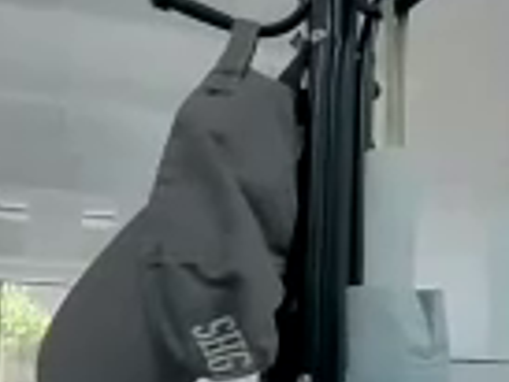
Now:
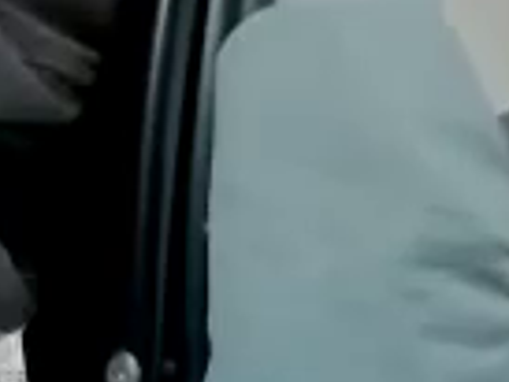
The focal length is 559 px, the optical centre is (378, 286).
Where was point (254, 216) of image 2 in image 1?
[373, 335]
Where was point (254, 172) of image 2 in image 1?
[372, 324]
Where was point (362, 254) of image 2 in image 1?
[399, 345]
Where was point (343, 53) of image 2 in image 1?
[393, 296]
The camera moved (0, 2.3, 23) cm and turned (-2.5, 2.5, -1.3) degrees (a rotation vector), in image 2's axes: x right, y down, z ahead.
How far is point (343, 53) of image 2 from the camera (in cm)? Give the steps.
Same point in image 1: (393, 296)
Lens distortion: too large to triangulate
Estimated depth ~ 8.6 cm
